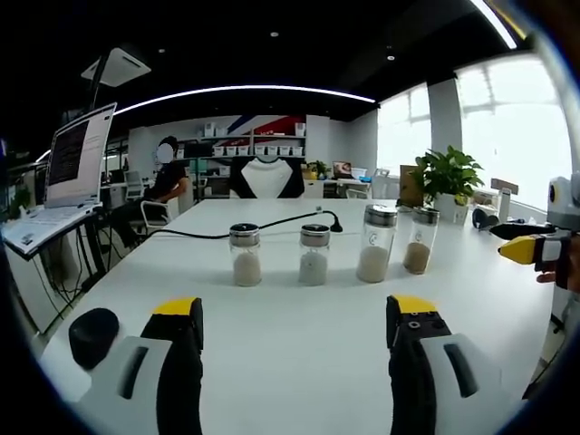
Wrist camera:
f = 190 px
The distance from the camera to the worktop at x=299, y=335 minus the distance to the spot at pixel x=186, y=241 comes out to -24 cm.
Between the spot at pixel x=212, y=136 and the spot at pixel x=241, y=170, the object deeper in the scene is the spot at pixel x=212, y=136.
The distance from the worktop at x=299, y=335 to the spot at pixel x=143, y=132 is 650 cm.
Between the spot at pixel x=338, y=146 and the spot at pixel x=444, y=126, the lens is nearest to the spot at pixel x=444, y=126.
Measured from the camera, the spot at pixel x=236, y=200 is 101 cm away.
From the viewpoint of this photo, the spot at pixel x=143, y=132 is 394 cm away.
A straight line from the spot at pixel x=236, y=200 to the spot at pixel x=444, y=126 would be 295 cm long.
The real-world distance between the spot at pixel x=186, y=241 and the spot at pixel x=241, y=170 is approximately 80 cm.
